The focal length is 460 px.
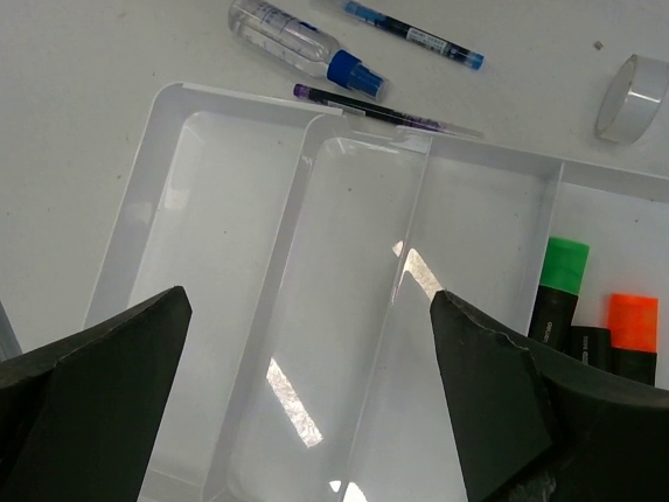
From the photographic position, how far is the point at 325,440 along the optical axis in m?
0.30

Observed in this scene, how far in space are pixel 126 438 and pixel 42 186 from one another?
0.34m

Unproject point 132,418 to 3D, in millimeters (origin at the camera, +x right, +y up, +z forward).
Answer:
(-49, -41, 109)

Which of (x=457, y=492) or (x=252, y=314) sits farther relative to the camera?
(x=252, y=314)

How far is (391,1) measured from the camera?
0.35m

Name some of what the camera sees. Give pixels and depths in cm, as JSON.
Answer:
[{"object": "orange highlighter", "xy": [631, 332], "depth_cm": 26.8}, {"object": "compartmented tray", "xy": [131, 245], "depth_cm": 33.1}, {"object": "green highlighter", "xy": [561, 292], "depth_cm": 27.5}]

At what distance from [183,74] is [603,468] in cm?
38.4

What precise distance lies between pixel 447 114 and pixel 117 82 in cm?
26.9

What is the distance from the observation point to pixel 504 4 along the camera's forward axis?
33.3 cm

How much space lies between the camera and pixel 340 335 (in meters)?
0.31

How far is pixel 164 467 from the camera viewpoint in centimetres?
31.4

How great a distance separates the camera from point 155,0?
0.38m

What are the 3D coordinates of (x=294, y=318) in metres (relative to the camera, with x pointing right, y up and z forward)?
(-0.027, -0.046, 0.316)

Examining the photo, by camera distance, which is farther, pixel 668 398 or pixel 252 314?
pixel 252 314

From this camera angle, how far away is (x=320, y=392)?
305 mm

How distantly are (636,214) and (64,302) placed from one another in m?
0.41

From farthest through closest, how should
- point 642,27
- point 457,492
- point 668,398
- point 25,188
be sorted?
point 25,188
point 642,27
point 457,492
point 668,398

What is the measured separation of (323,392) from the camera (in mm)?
305
